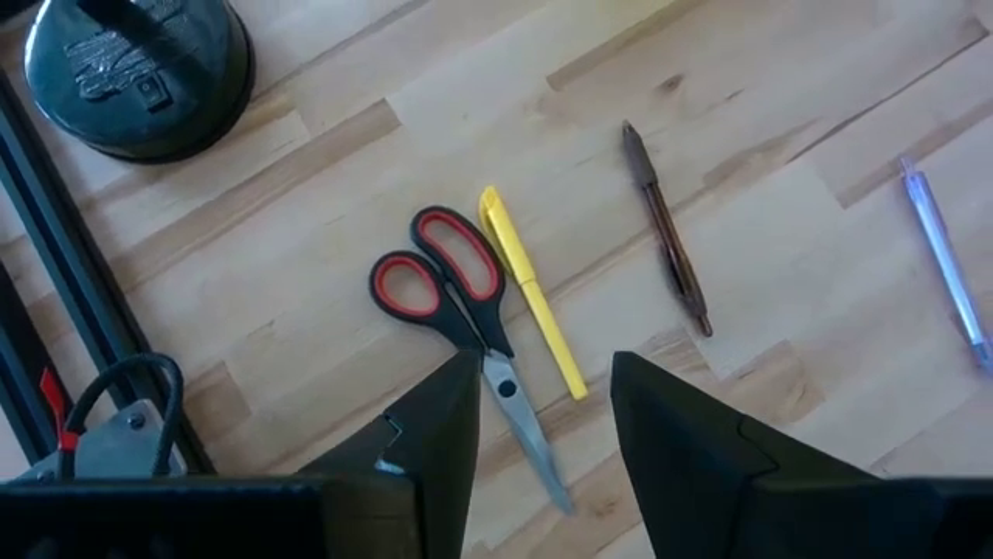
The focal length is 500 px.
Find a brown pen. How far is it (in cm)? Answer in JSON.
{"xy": [680, 269], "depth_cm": 30.4}
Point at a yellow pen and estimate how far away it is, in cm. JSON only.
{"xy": [494, 218], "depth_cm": 30.3}
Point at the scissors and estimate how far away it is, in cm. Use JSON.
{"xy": [470, 328], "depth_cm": 29.5}
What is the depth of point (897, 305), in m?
0.30
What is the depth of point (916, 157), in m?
0.32
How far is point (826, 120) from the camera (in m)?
0.32
